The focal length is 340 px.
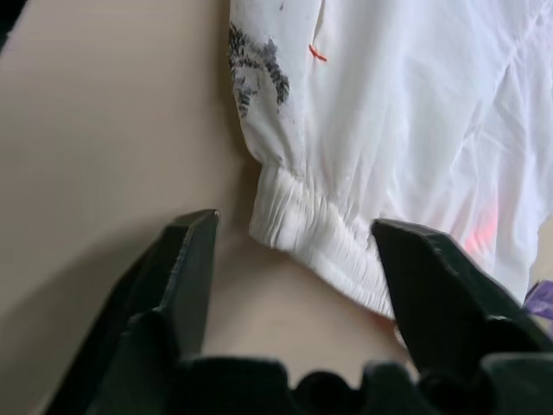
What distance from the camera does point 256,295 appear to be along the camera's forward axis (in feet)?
0.40

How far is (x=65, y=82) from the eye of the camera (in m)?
0.08

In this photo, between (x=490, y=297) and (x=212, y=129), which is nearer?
(x=490, y=297)

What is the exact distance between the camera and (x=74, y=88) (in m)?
0.08

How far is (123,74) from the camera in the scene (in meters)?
0.09

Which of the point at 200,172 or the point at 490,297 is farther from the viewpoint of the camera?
the point at 200,172

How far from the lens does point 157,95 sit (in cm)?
9.5

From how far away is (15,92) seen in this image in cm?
7.7

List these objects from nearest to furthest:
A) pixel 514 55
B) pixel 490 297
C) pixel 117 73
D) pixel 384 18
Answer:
pixel 490 297 → pixel 117 73 → pixel 384 18 → pixel 514 55

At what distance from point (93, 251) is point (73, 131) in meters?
0.03

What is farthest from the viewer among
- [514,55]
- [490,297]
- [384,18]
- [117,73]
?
[514,55]

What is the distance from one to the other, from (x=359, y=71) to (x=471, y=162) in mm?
113

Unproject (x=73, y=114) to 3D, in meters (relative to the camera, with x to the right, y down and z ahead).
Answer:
(-0.049, -0.023, 0.084)

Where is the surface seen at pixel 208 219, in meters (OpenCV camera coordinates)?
(-0.017, 0.004, 0.094)

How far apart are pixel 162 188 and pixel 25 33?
0.05m

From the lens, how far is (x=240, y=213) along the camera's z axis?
114 millimetres

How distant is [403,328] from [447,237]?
26 millimetres

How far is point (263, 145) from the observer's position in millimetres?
99

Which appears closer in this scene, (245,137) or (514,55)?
(245,137)

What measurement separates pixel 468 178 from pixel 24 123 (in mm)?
204

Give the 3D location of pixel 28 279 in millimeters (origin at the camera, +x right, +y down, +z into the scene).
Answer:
(-61, 19, 85)

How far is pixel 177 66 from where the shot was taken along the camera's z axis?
0.315 ft

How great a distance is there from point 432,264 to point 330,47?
0.08 meters
